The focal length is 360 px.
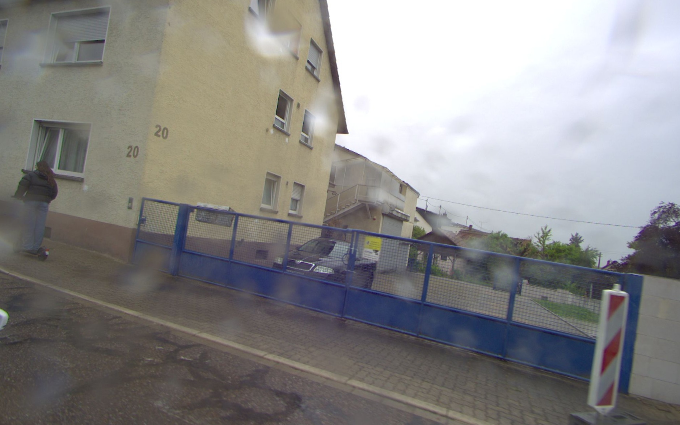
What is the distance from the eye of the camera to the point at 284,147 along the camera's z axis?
534 inches

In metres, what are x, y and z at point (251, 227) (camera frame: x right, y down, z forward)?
(-3.01, 0.49, 12.22)

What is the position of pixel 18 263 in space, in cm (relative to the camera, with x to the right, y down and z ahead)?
(-585, 90, 654)

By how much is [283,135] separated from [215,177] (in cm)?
380

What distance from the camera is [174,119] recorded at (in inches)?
350

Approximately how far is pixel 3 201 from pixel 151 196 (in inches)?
210

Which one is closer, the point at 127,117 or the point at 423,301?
the point at 127,117

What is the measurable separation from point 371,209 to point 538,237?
29.0 metres

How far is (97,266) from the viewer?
7.55 m

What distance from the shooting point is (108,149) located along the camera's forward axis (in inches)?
344

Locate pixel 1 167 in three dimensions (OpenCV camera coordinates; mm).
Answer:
(-9687, -1241, 10369)

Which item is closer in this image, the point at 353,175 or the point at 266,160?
the point at 266,160

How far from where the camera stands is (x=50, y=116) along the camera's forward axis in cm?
973

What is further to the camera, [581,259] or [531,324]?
[581,259]

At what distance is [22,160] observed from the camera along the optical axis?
1003 centimetres

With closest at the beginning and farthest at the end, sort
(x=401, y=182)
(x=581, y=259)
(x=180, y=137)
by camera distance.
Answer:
(x=180, y=137) < (x=401, y=182) < (x=581, y=259)

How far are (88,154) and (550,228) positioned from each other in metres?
44.9

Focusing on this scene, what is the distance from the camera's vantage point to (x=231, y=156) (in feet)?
35.6

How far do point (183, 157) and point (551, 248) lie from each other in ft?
140

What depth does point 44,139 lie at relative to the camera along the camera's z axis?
10.5 m

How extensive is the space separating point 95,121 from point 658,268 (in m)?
41.6

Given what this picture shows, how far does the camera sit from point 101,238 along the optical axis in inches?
336

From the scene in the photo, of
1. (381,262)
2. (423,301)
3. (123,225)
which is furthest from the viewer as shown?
(423,301)
